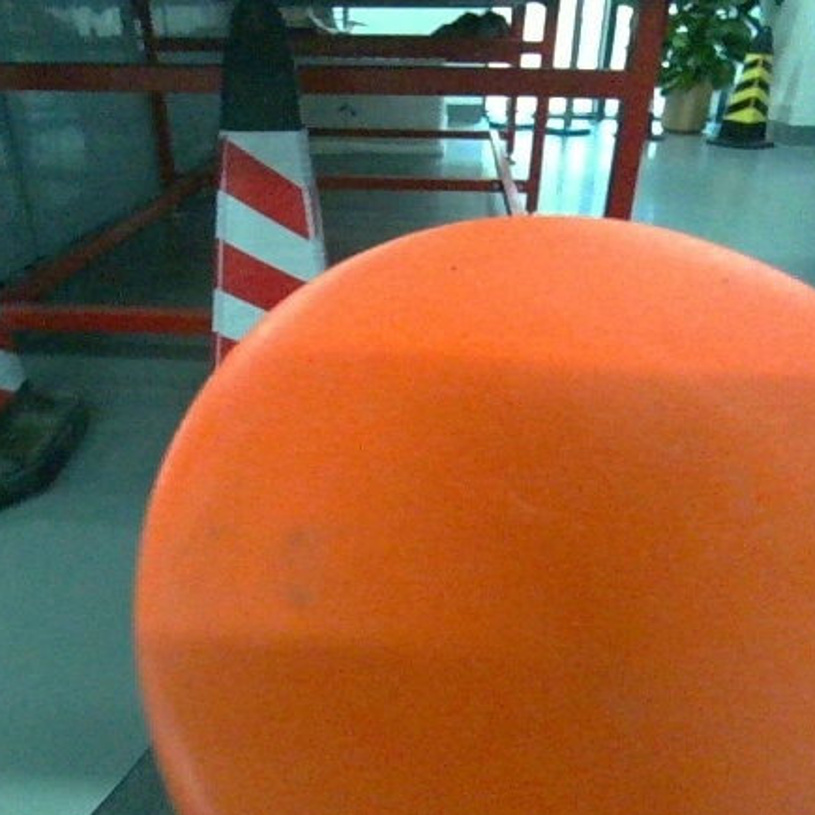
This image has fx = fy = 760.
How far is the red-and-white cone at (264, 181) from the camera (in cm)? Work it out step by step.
Actual span ≈ 12.5 cm
Opposite edges: (219, 180), (315, 183)
Span in the image = sqrt((315 - 219)^2 + (183 - 180)^2) = 96 px
Depth = focal length * actual span / span in the image = 760 * 12.5 / 96 = 99.0 cm
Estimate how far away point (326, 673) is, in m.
0.065
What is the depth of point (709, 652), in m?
0.062
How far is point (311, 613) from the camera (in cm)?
6.6
